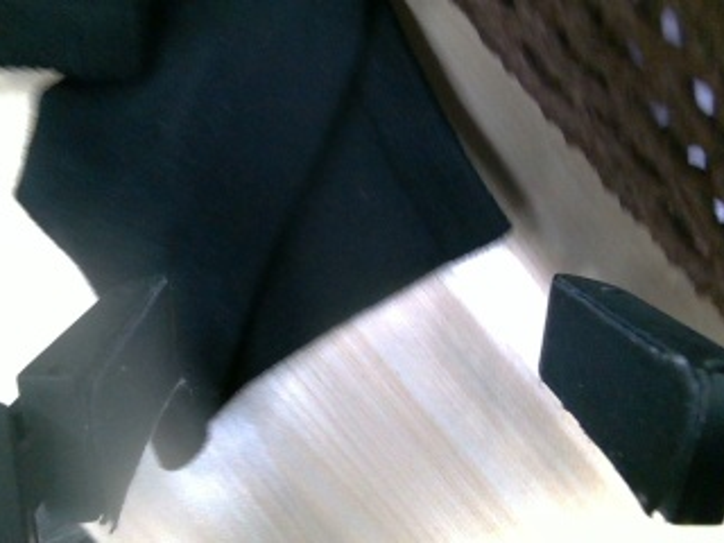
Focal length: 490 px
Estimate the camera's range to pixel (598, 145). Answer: It's about 127 millimetres away.
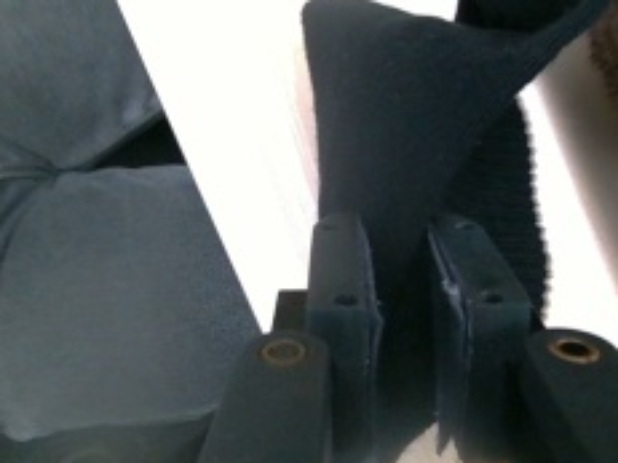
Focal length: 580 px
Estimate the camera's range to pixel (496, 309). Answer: It's about 73 millimetres away.
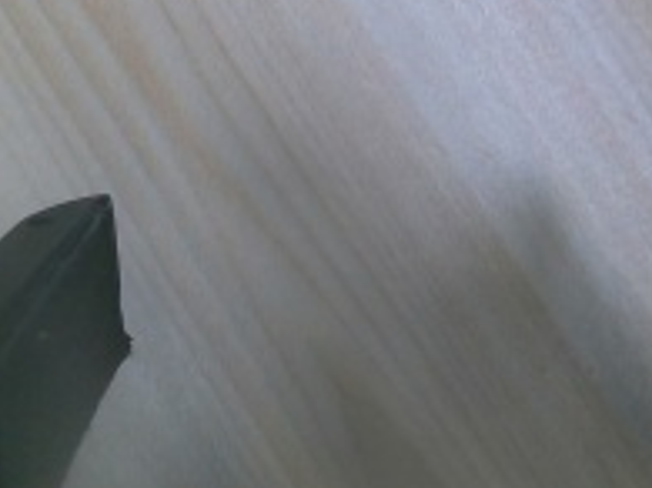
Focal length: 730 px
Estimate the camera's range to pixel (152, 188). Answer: It's about 133 millimetres away.
